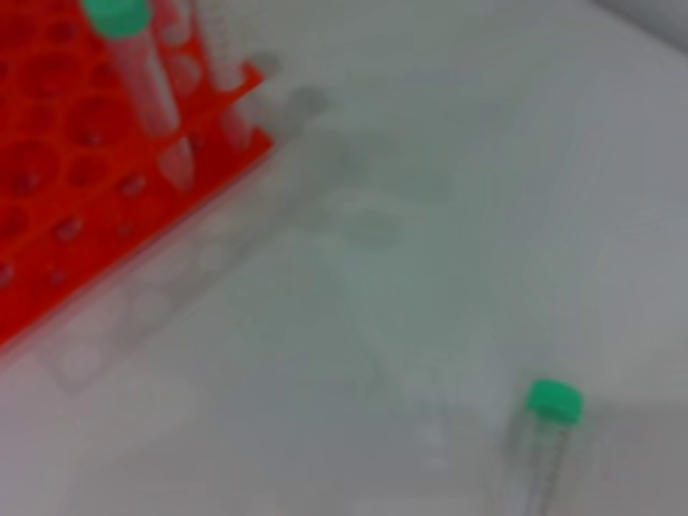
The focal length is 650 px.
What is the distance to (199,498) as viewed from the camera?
0.249m

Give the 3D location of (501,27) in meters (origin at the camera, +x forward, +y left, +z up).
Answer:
(0.386, -0.088, 0.137)

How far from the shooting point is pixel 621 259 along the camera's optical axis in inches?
12.27

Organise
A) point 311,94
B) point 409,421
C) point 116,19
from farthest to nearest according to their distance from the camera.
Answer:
1. point 311,94
2. point 409,421
3. point 116,19

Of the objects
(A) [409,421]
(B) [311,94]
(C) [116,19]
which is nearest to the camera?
(C) [116,19]

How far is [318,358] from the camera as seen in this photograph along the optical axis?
278mm

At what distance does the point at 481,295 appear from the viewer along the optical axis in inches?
11.73

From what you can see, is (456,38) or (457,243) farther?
(456,38)

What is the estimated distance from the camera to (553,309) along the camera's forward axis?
29.7 centimetres

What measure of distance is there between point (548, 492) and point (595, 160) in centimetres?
17.3

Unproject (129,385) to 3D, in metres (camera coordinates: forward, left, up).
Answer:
(0.270, 0.091, -0.052)

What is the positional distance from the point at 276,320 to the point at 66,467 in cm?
9.9

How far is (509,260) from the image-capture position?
1.011 ft

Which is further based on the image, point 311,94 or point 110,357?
point 311,94

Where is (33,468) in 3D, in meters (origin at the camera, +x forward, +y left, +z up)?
(0.252, 0.122, -0.080)

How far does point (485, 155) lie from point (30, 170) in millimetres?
214

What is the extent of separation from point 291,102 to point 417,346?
15.2 cm

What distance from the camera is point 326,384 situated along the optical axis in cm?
27.3

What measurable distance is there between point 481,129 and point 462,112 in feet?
0.048

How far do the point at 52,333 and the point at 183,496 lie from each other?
9.1 centimetres

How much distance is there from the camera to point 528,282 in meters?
0.303

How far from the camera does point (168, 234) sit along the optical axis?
0.305m

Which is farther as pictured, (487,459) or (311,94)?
(311,94)
